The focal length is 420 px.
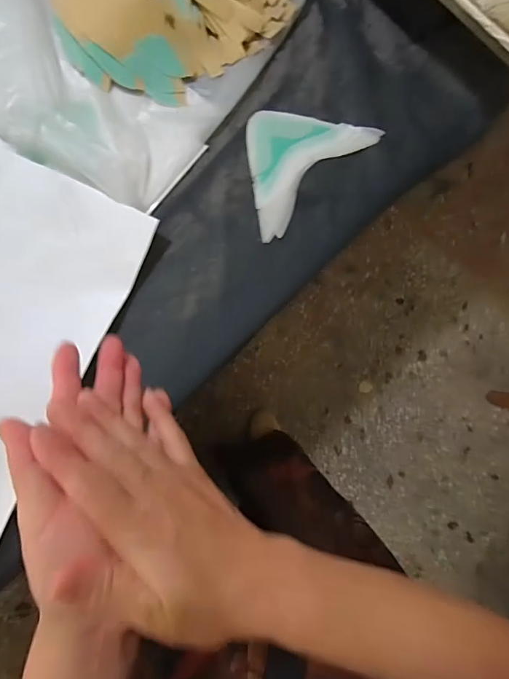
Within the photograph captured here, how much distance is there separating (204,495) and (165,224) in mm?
311

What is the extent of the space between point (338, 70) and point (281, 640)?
0.568 m

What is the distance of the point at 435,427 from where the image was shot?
1337mm

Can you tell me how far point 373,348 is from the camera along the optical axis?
1311mm

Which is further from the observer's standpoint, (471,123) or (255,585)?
(471,123)

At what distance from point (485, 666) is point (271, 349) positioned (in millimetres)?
1006

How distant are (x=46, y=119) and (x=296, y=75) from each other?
1.007ft

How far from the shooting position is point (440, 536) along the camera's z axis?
1318mm

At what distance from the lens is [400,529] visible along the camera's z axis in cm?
130.3

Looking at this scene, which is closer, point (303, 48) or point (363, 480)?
point (303, 48)

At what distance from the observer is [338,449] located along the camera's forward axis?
4.240ft

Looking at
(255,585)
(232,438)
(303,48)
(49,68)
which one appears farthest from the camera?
(232,438)

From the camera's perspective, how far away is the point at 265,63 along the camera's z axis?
482 mm

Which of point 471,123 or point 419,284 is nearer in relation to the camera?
point 471,123

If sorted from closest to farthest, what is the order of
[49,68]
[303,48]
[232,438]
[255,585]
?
[255,585], [49,68], [303,48], [232,438]

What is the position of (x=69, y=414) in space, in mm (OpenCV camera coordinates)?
(-116, 46, 262)

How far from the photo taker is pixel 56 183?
0.435 m

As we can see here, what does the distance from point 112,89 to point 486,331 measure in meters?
1.324

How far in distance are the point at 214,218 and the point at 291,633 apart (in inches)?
15.23

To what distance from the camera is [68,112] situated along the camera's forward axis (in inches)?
17.36

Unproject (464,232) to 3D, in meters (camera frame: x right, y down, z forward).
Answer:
(0.678, -0.352, 1.350)

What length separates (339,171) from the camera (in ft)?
1.626

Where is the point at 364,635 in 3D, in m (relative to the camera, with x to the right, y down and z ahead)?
(0.063, 0.169, 0.269)
